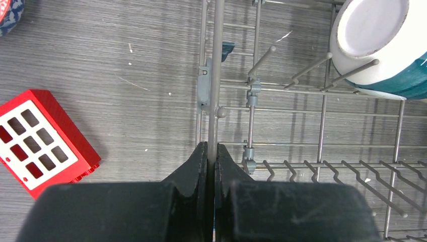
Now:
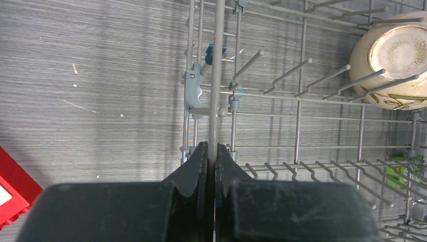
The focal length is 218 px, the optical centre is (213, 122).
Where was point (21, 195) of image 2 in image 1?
[85, 159]
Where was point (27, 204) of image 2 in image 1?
[89, 167]
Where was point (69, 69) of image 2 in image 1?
[125, 48]
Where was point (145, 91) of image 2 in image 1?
[193, 71]
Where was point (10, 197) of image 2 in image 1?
[76, 159]
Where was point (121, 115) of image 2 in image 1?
[169, 93]
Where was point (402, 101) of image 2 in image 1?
out of view
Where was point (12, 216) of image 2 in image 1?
[77, 176]
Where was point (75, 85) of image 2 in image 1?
[130, 64]
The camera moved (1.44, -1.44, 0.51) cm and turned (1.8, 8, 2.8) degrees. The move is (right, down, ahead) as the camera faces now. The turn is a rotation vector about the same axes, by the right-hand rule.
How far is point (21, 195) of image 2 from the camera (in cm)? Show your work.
Same point in image 1: (85, 159)
Lens distortion: small
With the camera's turn undone = (85, 159) rotated by (-1.8, -8, -2.8) degrees = (41, 178)
Disparity in x = 41 - 21 = 20 px
Pixels from centre = 41 - 213 = -172 px
Depth = (focal length * move right - pixels from centre * move ahead) / disparity = (218 * 1.44 - (-172) * 0.51) / 20 = (313.92 - (-87.72)) / 20 = 401.64 / 20 = 20.1 cm
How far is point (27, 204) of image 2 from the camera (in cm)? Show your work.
Same point in image 1: (89, 167)
Lens distortion: small
With the camera's turn undone = (89, 167) rotated by (-1.8, -8, -2.8) degrees = (47, 186)
Disparity in x = 47 - 27 = 20 px
Pixels from centre = 47 - 213 = -166 px
Depth = (focal length * move right - pixels from centre * move ahead) / disparity = (218 * 1.44 - (-166) * 0.51) / 20 = (313.92 - (-84.66)) / 20 = 398.58 / 20 = 19.9 cm
